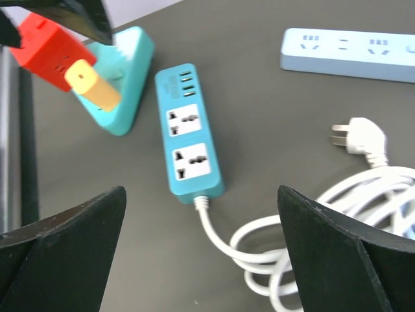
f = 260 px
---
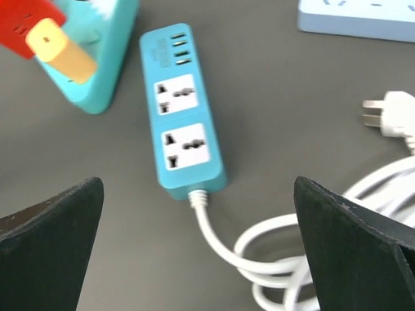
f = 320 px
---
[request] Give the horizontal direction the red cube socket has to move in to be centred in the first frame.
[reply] right
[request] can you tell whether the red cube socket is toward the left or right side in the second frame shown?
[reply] left
